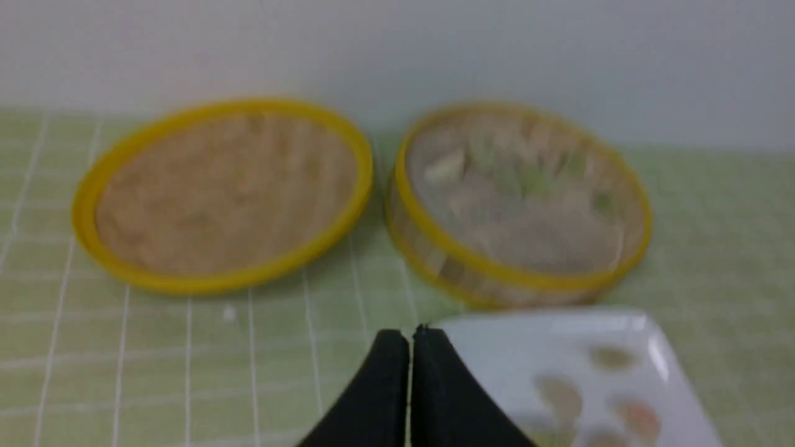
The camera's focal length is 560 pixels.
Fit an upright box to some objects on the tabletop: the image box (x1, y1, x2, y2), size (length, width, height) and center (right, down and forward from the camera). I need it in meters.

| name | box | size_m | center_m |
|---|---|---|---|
| round yellow-rimmed basket | [72, 98, 373, 296] | [0.241, 0.233, 0.081] | [-0.148, -0.034, 0.491] |
| round yellow-rimmed basket | [385, 102, 652, 309] | [0.246, 0.239, 0.066] | [0.119, -0.024, 0.565] |

